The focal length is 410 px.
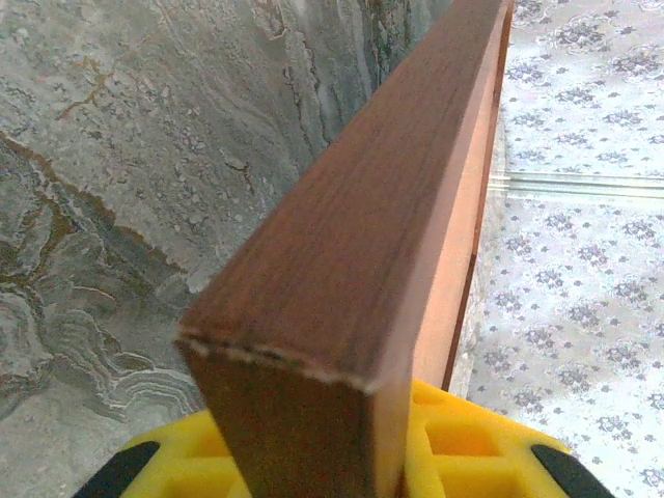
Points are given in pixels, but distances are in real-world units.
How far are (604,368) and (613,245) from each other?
0.221m

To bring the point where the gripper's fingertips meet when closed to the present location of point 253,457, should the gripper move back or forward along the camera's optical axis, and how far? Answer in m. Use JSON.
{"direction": "back", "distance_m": 0.043}

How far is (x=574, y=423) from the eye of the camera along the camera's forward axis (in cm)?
66.8

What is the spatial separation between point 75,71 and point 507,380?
2.566 ft

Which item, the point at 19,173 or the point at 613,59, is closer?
the point at 19,173

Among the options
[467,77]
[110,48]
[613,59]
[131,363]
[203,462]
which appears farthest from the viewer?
[613,59]

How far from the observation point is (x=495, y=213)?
71.8 centimetres

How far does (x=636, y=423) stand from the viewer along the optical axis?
24.94 inches

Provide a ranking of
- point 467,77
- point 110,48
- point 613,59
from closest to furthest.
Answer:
point 467,77, point 110,48, point 613,59

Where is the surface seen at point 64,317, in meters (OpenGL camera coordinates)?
(-0.080, -0.020, -0.119)

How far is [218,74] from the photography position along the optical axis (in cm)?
15.4

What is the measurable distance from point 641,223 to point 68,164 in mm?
871

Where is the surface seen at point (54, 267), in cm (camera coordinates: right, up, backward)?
(-8.0, -0.5, -11.5)

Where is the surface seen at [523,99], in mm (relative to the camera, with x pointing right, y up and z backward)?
(279, 226, -606)

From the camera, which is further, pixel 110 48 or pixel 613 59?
pixel 613 59

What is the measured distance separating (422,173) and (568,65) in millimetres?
588

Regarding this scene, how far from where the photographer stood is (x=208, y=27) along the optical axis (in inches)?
5.79

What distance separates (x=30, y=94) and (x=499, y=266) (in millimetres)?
813

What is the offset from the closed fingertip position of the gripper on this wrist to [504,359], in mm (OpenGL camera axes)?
(307, -167, -653)

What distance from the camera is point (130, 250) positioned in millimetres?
134

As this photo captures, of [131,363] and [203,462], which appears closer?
[203,462]

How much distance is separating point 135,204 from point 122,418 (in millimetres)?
74

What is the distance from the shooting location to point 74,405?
4.91 inches

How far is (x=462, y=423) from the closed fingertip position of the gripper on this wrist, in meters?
0.033

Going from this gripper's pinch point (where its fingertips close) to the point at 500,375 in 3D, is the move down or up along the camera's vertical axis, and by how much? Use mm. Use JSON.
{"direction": "down", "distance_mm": 194}

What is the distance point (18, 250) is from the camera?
0.349ft

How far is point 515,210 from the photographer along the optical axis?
2.727 feet
